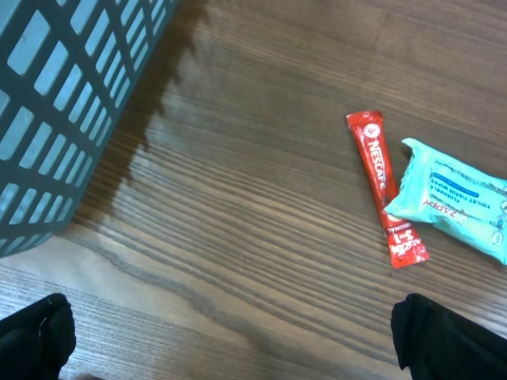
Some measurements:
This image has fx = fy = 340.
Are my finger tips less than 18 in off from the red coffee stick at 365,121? Yes.
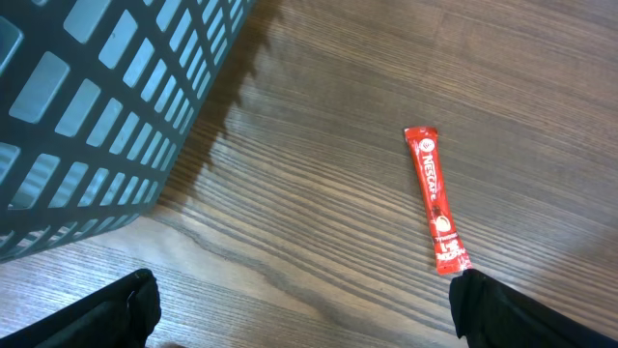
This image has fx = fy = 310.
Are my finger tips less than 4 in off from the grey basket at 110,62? No.
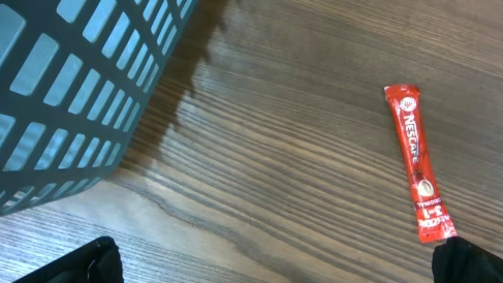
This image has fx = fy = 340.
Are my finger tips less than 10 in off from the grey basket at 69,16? Yes.
